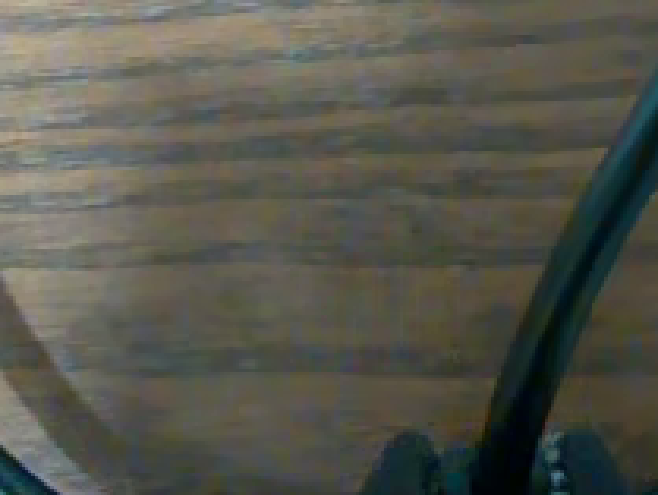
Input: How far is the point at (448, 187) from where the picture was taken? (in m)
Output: About 0.107 metres
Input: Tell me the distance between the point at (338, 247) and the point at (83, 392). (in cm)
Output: About 3.1 centimetres
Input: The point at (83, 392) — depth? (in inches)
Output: About 4.6 inches
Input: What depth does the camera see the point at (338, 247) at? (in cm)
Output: About 11.0 centimetres
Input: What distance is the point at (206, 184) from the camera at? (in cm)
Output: About 11.3 centimetres
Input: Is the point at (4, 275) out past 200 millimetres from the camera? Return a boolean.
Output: False
